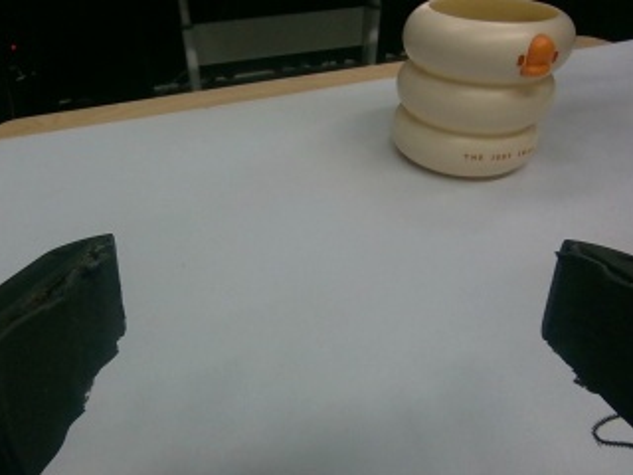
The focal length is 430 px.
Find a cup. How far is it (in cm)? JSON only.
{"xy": [489, 46], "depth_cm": 23.9}
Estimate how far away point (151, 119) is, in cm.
37.6
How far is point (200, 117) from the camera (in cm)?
37.9
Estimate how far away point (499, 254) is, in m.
0.236
